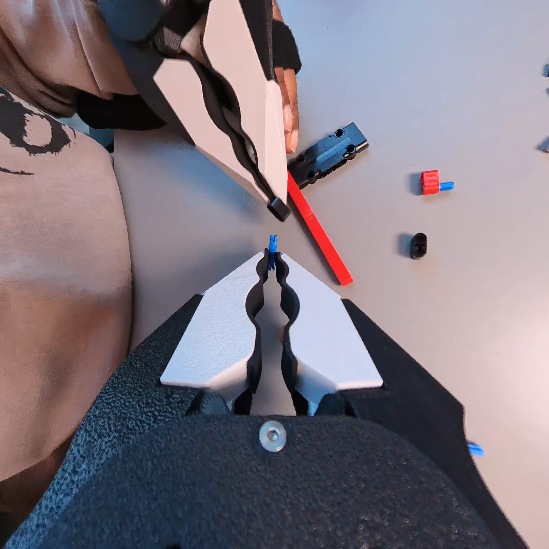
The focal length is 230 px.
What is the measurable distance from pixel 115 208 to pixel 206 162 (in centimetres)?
10.4

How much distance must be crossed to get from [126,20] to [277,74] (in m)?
0.082

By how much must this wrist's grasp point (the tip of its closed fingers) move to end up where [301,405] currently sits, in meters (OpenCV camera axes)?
(0.018, 0.102, 0.001)

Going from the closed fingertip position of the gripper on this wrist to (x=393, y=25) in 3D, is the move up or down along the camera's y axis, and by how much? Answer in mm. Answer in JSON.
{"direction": "up", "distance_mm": 176}

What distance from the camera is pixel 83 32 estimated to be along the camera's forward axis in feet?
0.620

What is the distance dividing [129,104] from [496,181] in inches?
12.76

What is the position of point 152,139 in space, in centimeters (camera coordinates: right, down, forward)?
(-12.9, -14.3, 24.4)

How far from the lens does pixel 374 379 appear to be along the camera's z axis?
0.212ft

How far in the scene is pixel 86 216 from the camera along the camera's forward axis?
0.678 ft

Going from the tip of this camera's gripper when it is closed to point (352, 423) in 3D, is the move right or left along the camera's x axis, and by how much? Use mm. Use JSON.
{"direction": "right", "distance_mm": 17}

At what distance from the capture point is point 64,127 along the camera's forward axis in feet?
0.737

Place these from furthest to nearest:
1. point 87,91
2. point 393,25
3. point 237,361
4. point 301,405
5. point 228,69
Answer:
point 87,91
point 393,25
point 301,405
point 228,69
point 237,361

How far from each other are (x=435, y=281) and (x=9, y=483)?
1.250 ft

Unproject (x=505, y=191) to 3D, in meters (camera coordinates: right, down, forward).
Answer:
(0.136, -0.049, 0.136)

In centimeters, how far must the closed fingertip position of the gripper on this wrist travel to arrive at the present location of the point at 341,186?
7.2

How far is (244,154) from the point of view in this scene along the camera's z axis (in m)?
0.147

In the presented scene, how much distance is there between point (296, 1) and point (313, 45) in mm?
56

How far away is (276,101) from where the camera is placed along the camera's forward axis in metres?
0.122

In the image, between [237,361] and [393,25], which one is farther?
[393,25]

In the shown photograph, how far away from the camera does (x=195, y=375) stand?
0.065m

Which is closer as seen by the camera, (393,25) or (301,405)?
(301,405)

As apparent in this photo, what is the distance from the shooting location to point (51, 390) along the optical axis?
17.0cm

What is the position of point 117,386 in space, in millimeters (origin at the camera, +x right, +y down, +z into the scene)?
(-43, 30, 63)

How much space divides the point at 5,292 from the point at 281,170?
19.6cm

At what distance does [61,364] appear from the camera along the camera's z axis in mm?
175

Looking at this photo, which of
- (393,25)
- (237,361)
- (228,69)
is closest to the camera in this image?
(237,361)

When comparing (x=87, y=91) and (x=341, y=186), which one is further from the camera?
(x=87, y=91)
